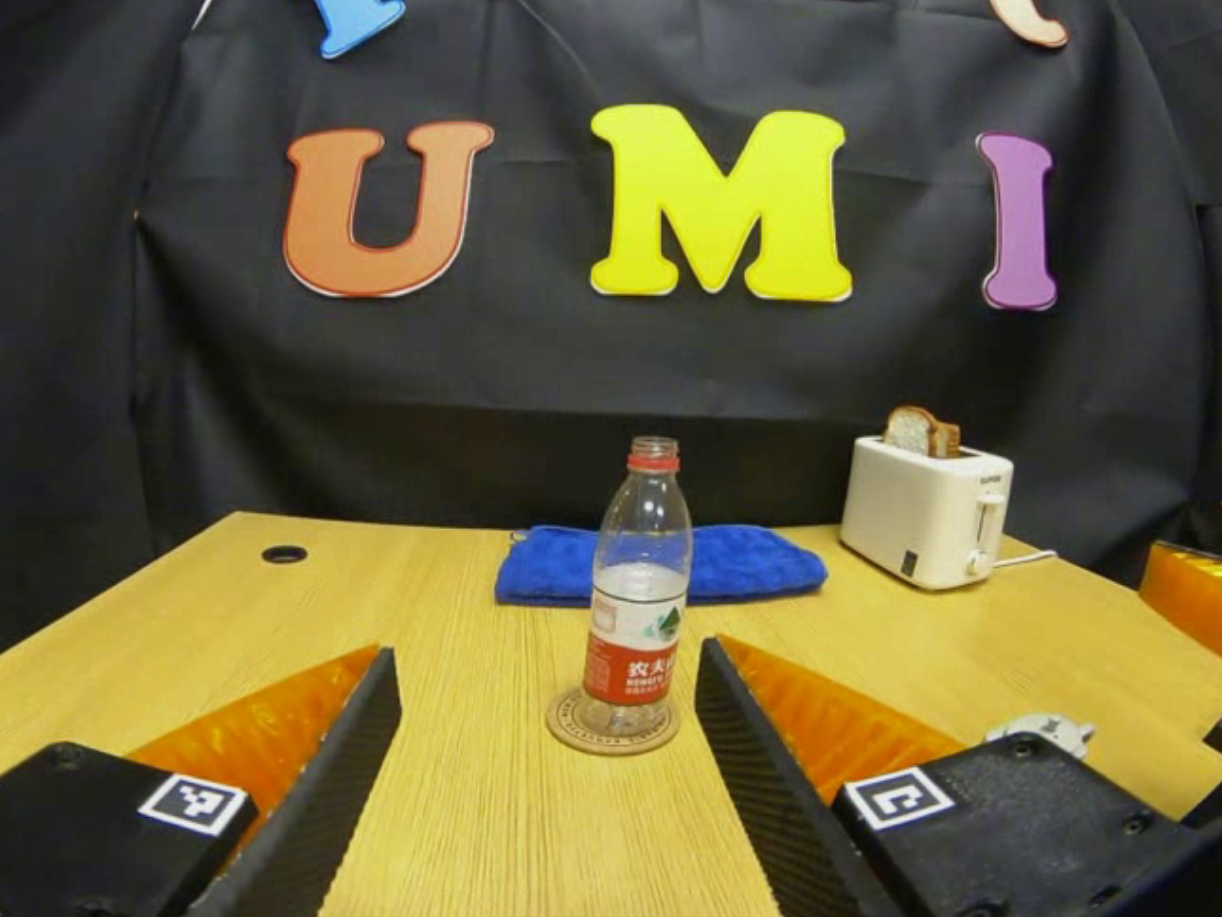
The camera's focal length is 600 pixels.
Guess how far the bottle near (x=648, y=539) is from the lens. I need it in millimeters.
Around 330 millimeters
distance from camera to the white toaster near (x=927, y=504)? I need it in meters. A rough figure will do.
Around 0.54 meters
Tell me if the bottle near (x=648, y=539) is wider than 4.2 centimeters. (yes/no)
Yes
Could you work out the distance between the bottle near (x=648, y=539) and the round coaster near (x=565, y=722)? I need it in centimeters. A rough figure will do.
Around 17 centimeters
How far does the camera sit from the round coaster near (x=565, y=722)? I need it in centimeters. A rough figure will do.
Around 35 centimeters
